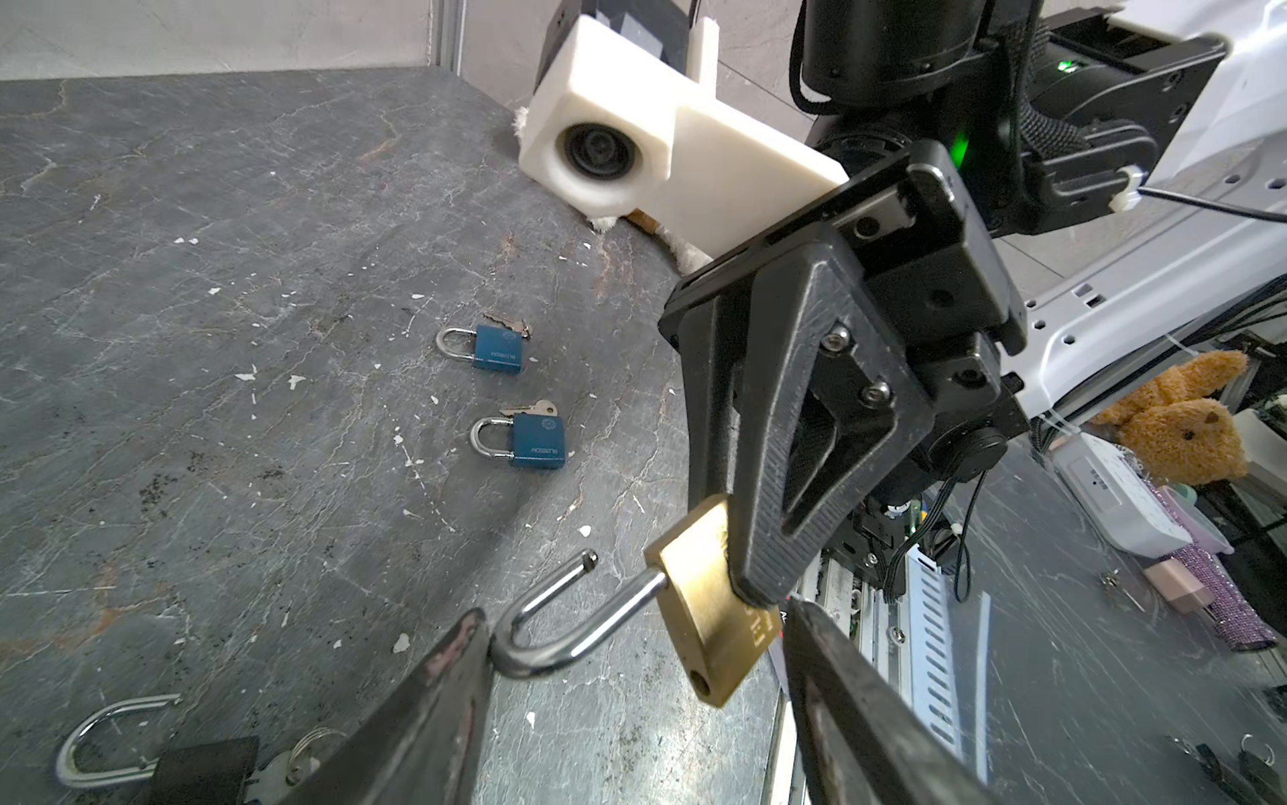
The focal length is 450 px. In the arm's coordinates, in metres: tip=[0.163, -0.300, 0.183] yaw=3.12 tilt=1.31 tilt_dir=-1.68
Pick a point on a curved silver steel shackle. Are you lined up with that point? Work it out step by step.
Curved silver steel shackle: at (560, 647)
Where the gripper would land, going straight down: (512, 787)
Error right in the picture: about -0.017 m, after correcting for the viewing angle (in raw pixels, the point is right of the landing spot)
Error up in the picture: about -0.004 m
Picture right, in the arm's axes = (cos(yaw), sin(yaw)) = (cos(3.12), sin(3.12)) = (-1.000, 0.022)
Picture up, in the arm's axes = (-sin(yaw), cos(yaw)) = (-0.022, -1.000)
Move = error right * picture right + error up * picture up = -0.017 * (-1.000, 0.022) + (-0.004) * (-0.022, -1.000) = (0.017, 0.004) m
New position = tip + move = (0.163, -0.300) + (0.017, 0.004) = (0.180, -0.296) m
Distance to move = sqrt(0.017^2 + 0.004^2) = 0.017 m
Lined up (within 0.02 m)? 0.017 < 0.02, so yes
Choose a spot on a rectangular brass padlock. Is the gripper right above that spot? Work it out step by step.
Rectangular brass padlock: at (710, 626)
Where the gripper would land, going straight down: (512, 787)
Error right in the picture: about 0.015 m
Error up in the picture: about 0.003 m
Picture right, in the arm's axes = (cos(yaw), sin(yaw)) = (cos(3.12), sin(3.12)) = (-1.000, 0.022)
Picture up, in the arm's axes = (-sin(yaw), cos(yaw)) = (-0.022, -1.000)
Move = error right * picture right + error up * picture up = 0.015 * (-1.000, 0.022) + 0.003 * (-0.022, -1.000) = (-0.015, -0.003) m
New position = tip + move = (0.163, -0.300) + (-0.015, -0.003) = (0.148, -0.303) m
Distance to move = sqrt((-0.015)^2 + (-0.003)^2) = 0.015 m
Lined up (within 0.02 m)? 0.015 < 0.02, so yes
